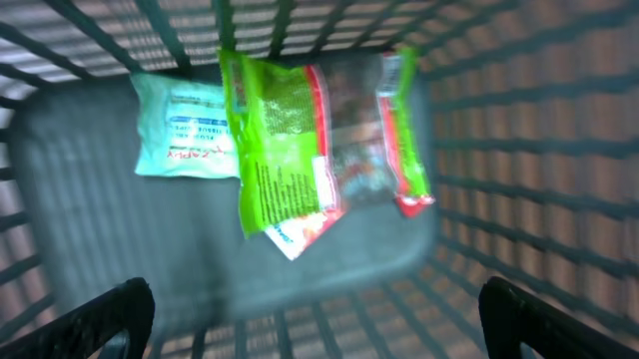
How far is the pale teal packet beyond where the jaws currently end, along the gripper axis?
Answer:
Approx. 6.5 inches.
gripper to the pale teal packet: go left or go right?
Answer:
Left.
